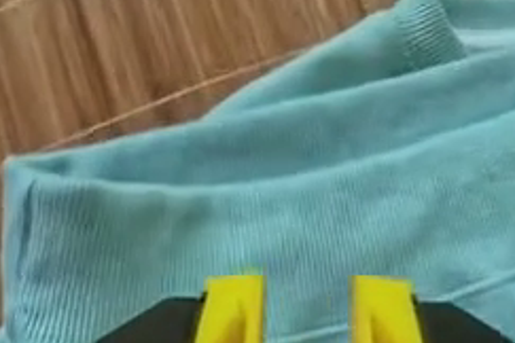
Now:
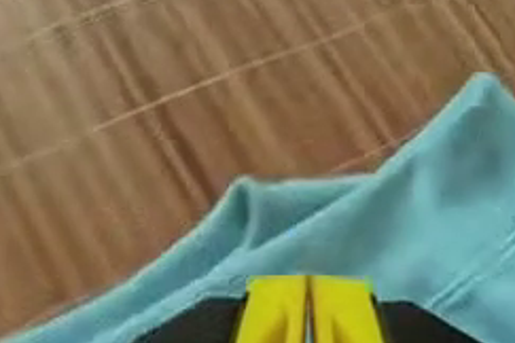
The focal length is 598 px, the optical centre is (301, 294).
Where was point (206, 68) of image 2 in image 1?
out of view
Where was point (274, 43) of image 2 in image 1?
out of view
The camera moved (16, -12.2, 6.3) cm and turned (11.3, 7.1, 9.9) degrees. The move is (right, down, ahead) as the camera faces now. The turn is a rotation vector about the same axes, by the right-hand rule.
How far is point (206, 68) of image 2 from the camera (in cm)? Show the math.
Same point in image 1: out of view, so can't triangulate
Estimated depth: about 27.0 cm
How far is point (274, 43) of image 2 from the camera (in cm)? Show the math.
Same point in image 1: out of view, so can't triangulate
Estimated depth: about 28.3 cm
